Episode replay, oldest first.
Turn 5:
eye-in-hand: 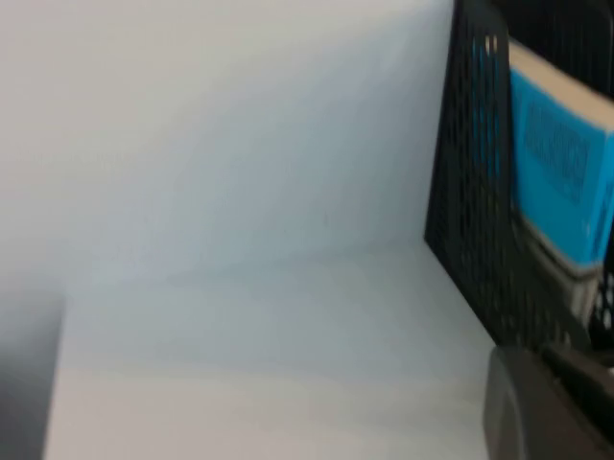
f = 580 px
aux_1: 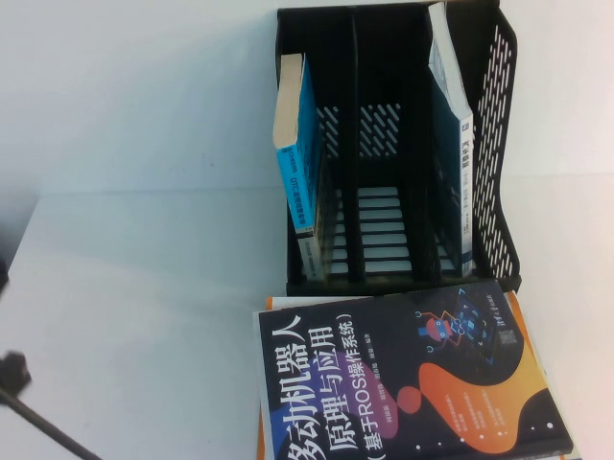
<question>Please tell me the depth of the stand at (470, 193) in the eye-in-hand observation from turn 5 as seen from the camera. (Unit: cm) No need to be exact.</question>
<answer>Approximately 54 centimetres.</answer>
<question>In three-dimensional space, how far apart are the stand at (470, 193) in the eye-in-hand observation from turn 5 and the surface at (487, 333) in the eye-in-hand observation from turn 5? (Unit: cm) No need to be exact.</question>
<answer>Approximately 14 centimetres.</answer>
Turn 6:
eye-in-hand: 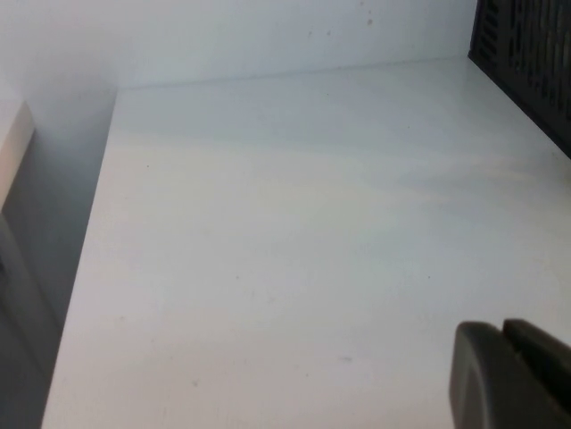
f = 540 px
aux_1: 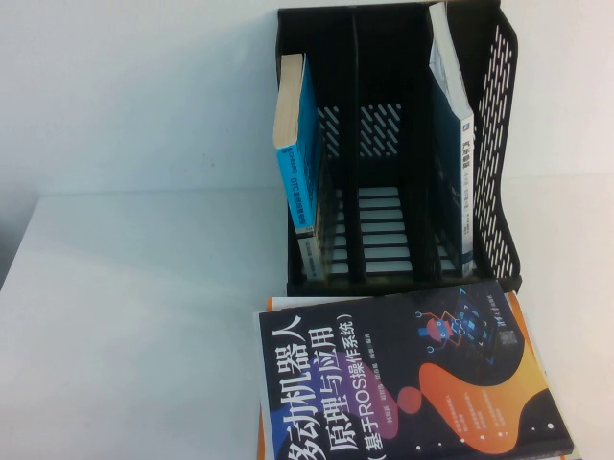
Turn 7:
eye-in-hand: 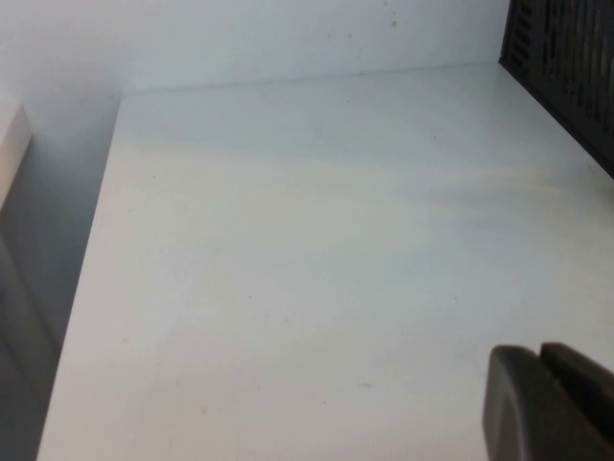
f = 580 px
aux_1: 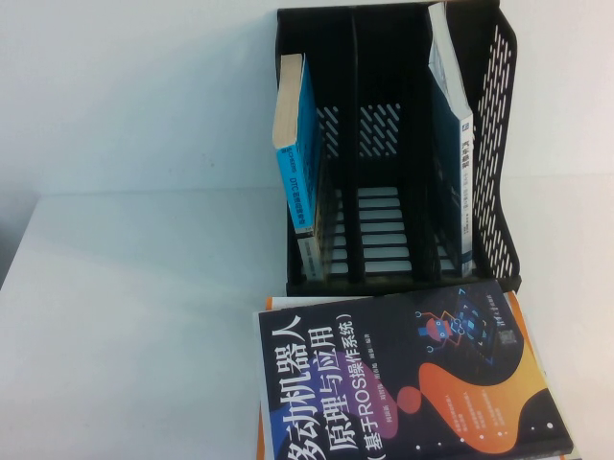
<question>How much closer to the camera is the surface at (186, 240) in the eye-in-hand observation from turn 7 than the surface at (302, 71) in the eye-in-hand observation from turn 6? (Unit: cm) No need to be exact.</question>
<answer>19 centimetres.</answer>
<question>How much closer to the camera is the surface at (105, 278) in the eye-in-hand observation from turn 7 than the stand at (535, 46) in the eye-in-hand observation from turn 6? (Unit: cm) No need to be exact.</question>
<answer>12 centimetres.</answer>
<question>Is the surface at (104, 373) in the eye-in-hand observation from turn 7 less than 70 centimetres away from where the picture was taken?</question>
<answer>Yep.</answer>
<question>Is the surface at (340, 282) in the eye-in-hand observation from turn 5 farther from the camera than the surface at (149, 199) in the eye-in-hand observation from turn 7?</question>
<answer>Yep.</answer>
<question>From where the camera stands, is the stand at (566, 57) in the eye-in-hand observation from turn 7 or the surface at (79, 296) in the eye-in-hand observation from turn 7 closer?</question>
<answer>The surface at (79, 296) in the eye-in-hand observation from turn 7.</answer>
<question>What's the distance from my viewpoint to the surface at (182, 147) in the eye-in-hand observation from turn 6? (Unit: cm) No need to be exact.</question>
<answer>Approximately 48 centimetres.</answer>
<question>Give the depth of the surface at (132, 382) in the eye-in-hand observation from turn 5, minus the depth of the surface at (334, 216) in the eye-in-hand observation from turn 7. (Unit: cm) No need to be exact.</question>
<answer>10 centimetres.</answer>
